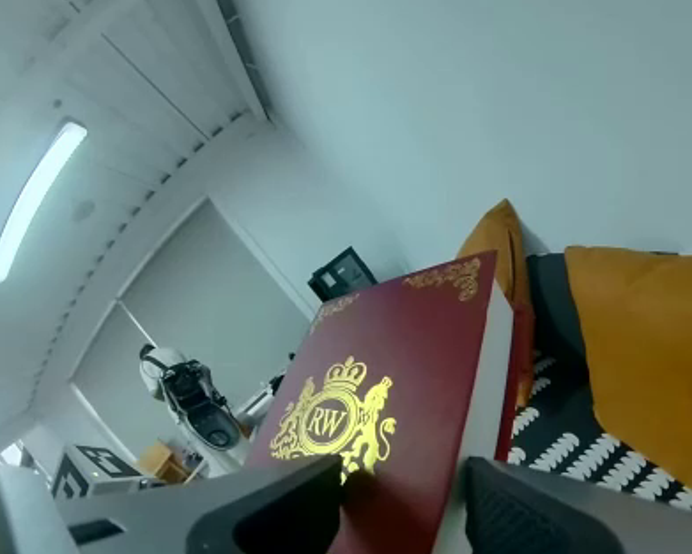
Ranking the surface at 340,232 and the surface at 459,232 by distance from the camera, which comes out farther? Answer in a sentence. The surface at 340,232 sits farther back.
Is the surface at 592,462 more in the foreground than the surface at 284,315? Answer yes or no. Yes
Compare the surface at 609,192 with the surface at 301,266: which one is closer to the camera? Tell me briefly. Going with the surface at 609,192.
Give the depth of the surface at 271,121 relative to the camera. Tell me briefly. 2.72 metres.
